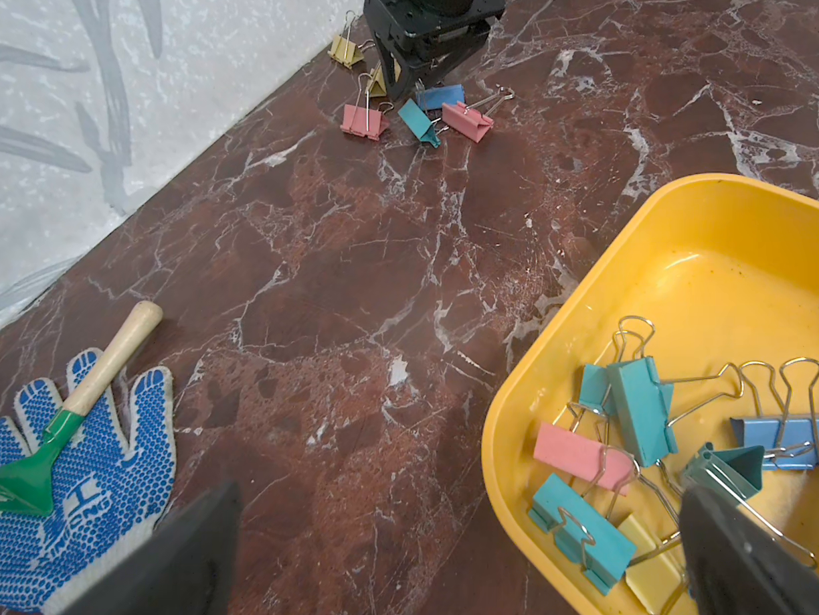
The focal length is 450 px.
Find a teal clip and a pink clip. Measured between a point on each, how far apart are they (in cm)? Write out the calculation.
Teal clip: at (589, 540), depth ~ 21.9 cm
Pink clip: at (563, 449), depth ~ 24.7 cm
Gap across the image ~ 3.2 cm
Depth gap = 24.7 - 21.9 = 2.8 cm
Distance = sqrt(gap across the image**2 + depth gap**2) = sqrt(3.2**2 + 2.8**2) = 4.3 cm
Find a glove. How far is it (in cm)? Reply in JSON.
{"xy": [41, 561], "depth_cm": 28.1}
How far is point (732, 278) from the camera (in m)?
0.314
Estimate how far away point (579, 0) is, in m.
0.582
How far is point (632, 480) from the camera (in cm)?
22.8
